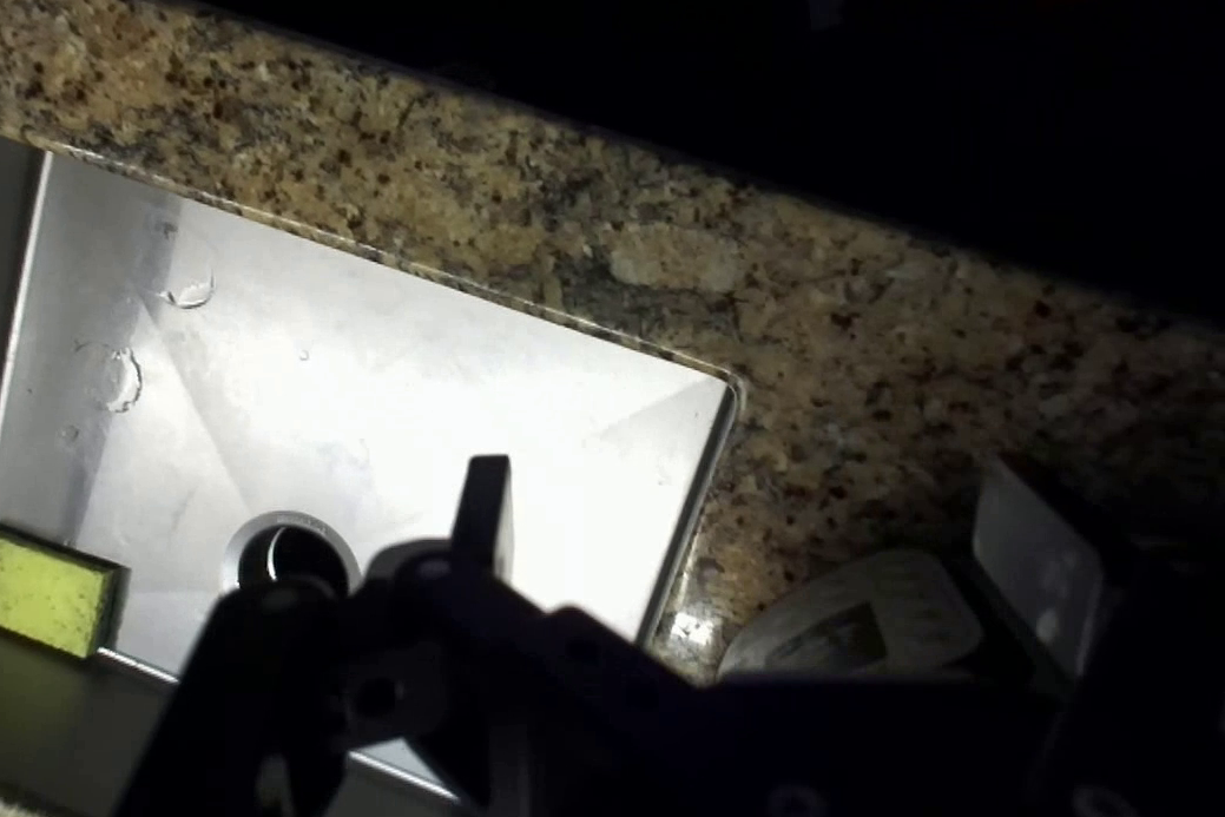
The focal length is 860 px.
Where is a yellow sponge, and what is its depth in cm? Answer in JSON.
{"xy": [40, 591], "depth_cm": 67.2}
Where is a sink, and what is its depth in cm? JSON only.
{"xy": [417, 353], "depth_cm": 60.7}
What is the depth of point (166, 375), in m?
0.644
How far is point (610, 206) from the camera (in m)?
0.412
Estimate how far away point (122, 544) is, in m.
0.677
